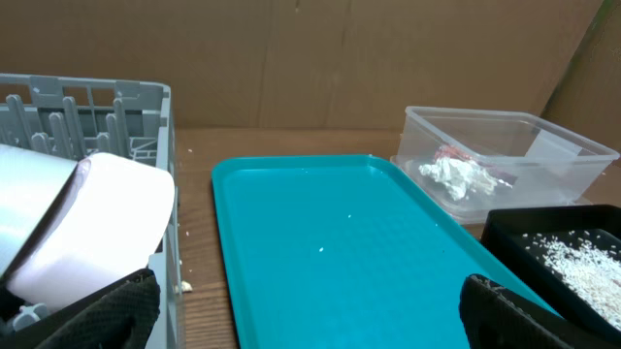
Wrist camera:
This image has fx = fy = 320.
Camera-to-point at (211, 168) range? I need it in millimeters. 471
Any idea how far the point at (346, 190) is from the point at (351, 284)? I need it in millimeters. 176
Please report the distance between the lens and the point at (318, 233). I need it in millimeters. 375
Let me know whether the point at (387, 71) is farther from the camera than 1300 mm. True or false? False.
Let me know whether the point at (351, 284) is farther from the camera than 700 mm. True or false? False.
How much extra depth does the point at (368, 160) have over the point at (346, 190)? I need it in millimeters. 80
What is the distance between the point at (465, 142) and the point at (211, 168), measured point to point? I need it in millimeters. 484
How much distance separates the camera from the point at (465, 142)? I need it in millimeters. 625
